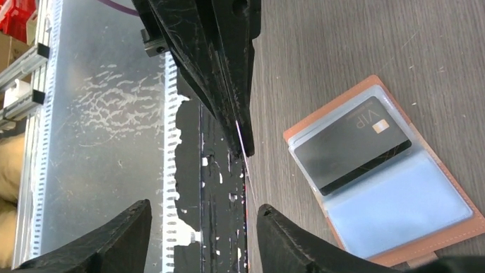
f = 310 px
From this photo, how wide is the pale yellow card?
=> Not in the image
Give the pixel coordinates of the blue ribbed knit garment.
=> Blue ribbed knit garment not found
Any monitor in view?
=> No
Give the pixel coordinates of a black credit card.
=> <354, 145>
